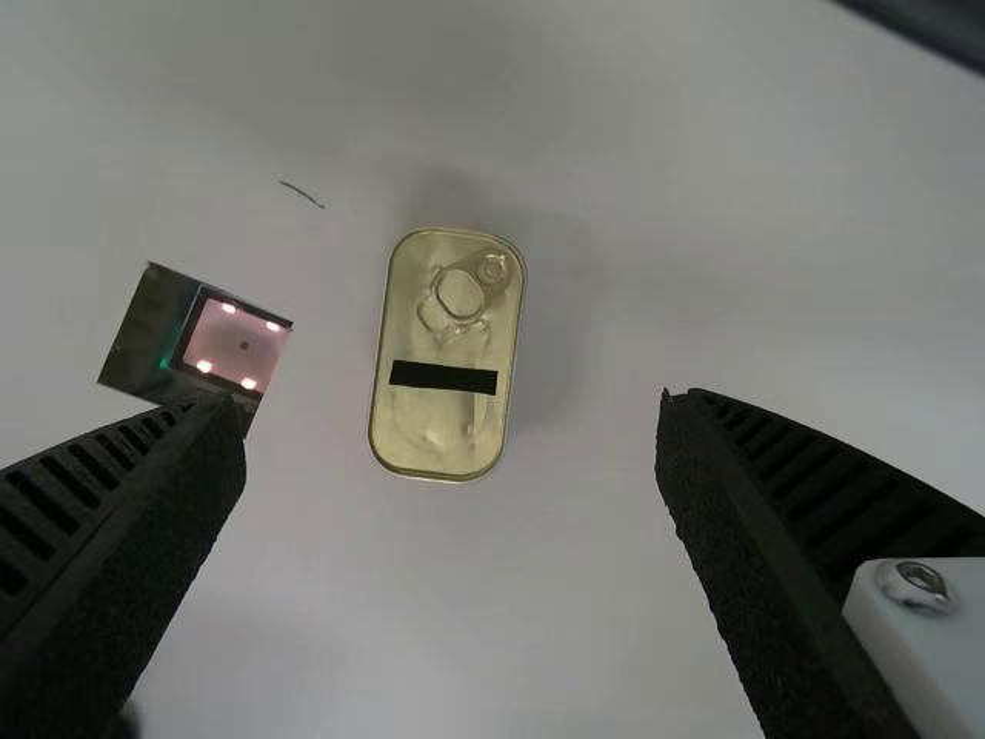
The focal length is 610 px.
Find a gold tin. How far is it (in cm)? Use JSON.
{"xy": [453, 300], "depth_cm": 24.2}
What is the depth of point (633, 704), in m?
0.31
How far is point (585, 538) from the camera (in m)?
0.30
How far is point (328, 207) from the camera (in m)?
0.28
